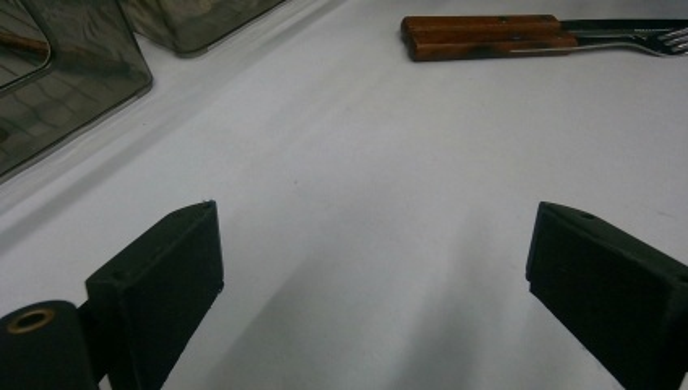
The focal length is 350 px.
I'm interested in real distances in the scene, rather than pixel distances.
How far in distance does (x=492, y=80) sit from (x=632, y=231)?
0.101 m

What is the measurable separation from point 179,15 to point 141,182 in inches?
3.62

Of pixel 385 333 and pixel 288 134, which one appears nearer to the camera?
pixel 385 333

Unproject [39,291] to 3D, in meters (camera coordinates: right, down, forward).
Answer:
(-0.103, 0.032, 0.118)

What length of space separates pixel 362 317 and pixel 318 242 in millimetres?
32

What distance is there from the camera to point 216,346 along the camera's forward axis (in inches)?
4.32

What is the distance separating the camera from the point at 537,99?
18.6 centimetres

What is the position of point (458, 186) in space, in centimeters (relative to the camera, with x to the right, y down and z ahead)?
(4.9, -0.4, 15.0)

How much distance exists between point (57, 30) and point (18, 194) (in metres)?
0.066

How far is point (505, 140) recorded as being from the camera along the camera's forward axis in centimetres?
16.7

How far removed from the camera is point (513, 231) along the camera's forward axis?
0.452 ft

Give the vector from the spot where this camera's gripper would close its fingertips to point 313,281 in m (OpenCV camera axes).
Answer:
(-0.020, 0.023, 0.010)

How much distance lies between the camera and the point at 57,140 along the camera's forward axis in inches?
6.01

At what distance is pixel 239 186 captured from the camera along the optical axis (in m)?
0.146

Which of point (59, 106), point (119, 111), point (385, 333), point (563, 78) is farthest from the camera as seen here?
point (563, 78)

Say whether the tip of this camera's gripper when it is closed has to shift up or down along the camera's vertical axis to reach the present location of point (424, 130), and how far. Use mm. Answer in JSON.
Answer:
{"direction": "up", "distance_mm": 38}

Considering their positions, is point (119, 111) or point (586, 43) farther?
point (586, 43)

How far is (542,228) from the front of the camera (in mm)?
79

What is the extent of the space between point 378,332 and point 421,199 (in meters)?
0.057

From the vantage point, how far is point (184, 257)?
7.3 centimetres

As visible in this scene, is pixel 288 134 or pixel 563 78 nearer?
pixel 288 134

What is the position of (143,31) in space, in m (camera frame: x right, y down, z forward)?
(-0.114, -0.093, 0.198)

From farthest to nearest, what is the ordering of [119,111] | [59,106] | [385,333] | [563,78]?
1. [563,78]
2. [119,111]
3. [59,106]
4. [385,333]

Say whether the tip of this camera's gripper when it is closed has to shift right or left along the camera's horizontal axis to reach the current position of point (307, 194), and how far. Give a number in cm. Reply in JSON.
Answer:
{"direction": "left", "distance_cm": 2.5}

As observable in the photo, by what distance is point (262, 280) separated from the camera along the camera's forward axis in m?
0.123

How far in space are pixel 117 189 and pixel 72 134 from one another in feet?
0.133

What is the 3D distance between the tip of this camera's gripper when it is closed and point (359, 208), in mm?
29
